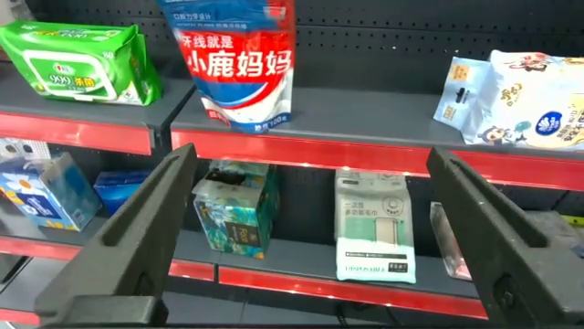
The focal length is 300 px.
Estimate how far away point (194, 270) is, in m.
0.716
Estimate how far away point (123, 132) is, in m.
0.447
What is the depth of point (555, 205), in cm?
80.1
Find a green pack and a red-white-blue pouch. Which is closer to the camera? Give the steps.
Green pack: pixel (78, 64), depth ≈ 42.9 cm
Red-white-blue pouch: pixel (237, 68), depth ≈ 37.4 cm
Depths: 37.4 < 42.9
Closer to the camera: red-white-blue pouch
